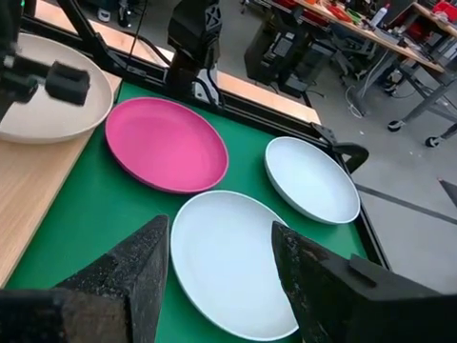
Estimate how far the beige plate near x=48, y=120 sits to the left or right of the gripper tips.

7.0 in to the left

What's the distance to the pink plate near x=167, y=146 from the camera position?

18.7 in

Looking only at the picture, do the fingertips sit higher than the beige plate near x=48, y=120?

No

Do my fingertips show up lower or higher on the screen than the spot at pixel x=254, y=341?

Higher

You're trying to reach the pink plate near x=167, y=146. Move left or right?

Left

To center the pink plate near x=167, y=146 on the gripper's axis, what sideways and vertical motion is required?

1.6 in to the left and 2.8 in down

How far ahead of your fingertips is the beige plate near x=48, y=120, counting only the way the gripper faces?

10.7 in

